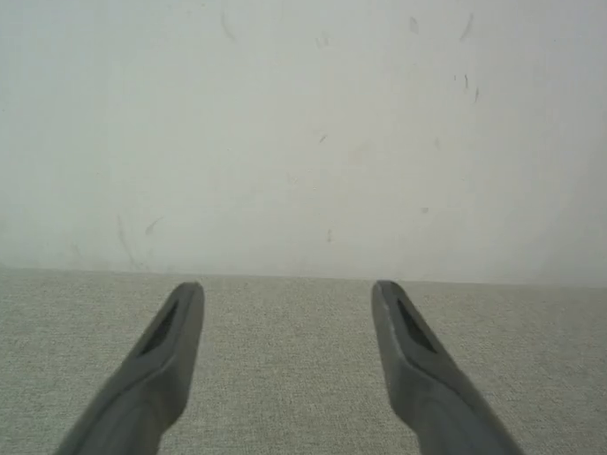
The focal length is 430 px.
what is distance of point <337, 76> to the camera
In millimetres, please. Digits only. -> 484
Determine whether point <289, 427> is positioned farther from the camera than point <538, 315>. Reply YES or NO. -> NO
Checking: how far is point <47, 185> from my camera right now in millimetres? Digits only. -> 496
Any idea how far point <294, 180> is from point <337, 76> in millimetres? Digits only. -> 130
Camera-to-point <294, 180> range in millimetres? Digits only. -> 532
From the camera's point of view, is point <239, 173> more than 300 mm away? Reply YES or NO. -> YES
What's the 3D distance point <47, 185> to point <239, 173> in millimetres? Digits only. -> 219
